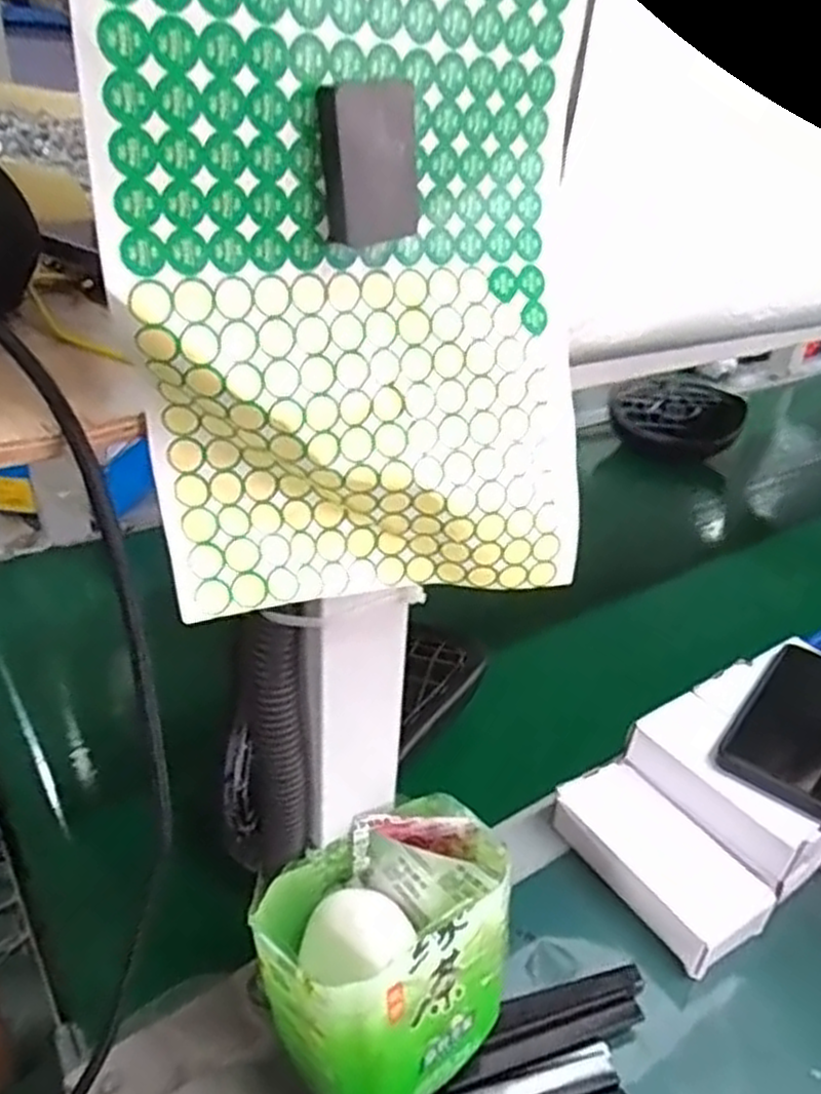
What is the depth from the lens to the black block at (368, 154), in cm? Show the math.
Opposite edges: (358, 82), (370, 246)
Actual size across the view ~ 4.6 cm
Size in the image = sqrt((370 - 358)**2 + (246 - 82)**2) = 164 px
Focal length ~ 790 px
Distance from the camera = focal length * actual size / size in the image = 790 * 4.6 / 164 = 22.2 cm
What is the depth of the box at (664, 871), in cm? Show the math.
Opposite edges: (584, 774), (741, 944)
Actual size across the view ~ 14.4 cm
Size in the image = sqrt((741 - 584)**2 + (944 - 774)**2) = 231 px
Distance from the camera = focal length * actual size / size in the image = 790 * 14.4 / 231 = 49.2 cm
